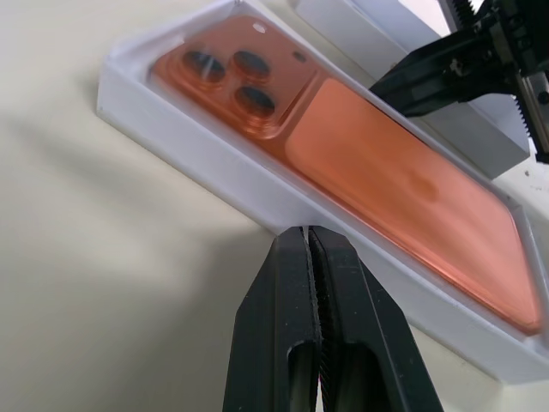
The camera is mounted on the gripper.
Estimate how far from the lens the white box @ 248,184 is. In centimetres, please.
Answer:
9.9cm
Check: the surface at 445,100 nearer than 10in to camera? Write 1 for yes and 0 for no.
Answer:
1
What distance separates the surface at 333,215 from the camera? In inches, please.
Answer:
3.8in
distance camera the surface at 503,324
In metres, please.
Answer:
0.104m
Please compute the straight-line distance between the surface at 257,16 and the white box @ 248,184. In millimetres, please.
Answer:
86mm
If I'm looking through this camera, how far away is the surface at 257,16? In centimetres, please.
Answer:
14.3cm
